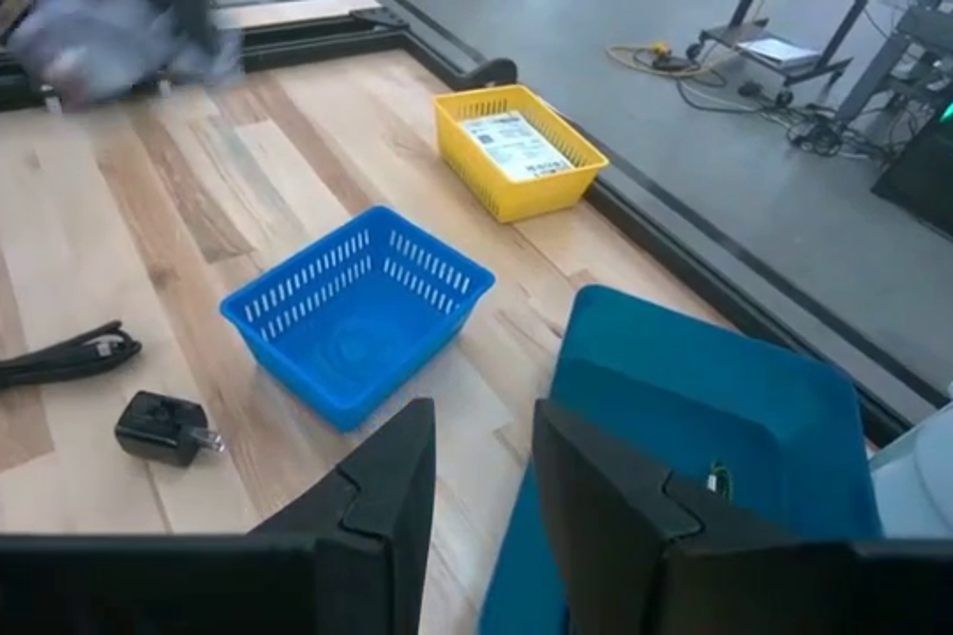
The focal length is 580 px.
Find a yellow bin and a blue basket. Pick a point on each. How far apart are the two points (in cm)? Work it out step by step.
Yellow bin: at (517, 200), depth ≈ 51.0 cm
Blue basket: at (345, 318), depth ≈ 43.3 cm
Difference in the image plane ≈ 17.7 cm
Depth difference = 51.0 - 43.3 = 7.7 cm
Distance = √(difference in the image plane² + depth difference²) = √(17.7² + 7.7²) = 19.3 cm
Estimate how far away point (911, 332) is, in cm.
182.0
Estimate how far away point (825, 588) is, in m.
0.038
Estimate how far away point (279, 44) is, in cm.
68.9
